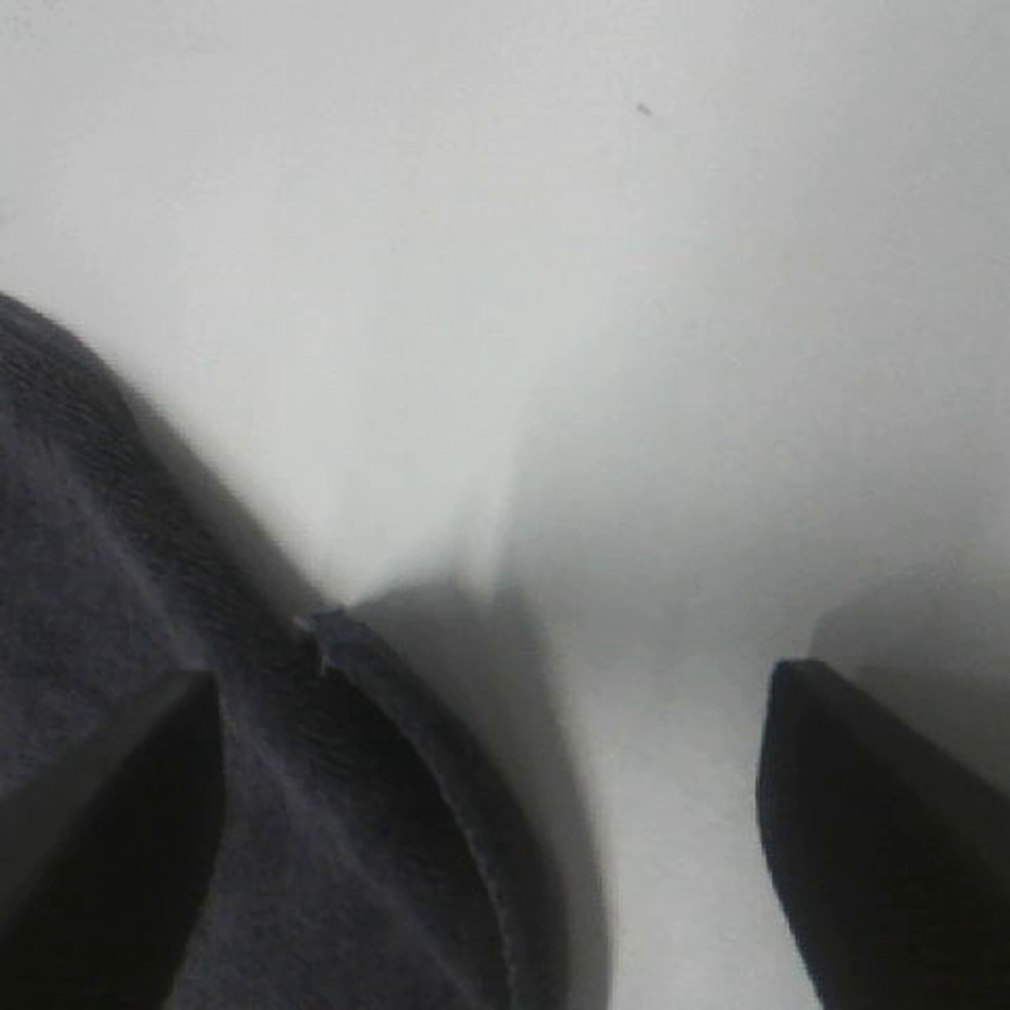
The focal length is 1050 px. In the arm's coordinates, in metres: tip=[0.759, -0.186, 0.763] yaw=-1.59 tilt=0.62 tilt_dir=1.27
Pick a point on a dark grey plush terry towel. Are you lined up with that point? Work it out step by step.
Dark grey plush terry towel: at (32, 527)
Where the gripper would land if it went straight down: (589, 674)
Offset right in the image: about -0.109 m
Offset up in the image: about 0.005 m
Image right, in the arm's axes = (cos(yaw), sin(yaw)) = (cos(-1.59), sin(-1.59)) = (-0.019, -1.000)
Image up, in the arm's axes = (-sin(yaw), cos(yaw)) = (1.000, -0.019)
Move = offset right * image right + offset up * image up = -0.109 * (-0.019, -1.000) + 0.005 * (1.000, -0.019) = (0.007, 0.109) m
Goal = tip + move = (0.759, -0.186) + (0.007, 0.109) = (0.766, -0.077) m
Length of the move = sqrt(0.007^2 + 0.109^2) = 0.109 m
Lined up (within 0.02 m)? 0.109 >= 0.02, so no
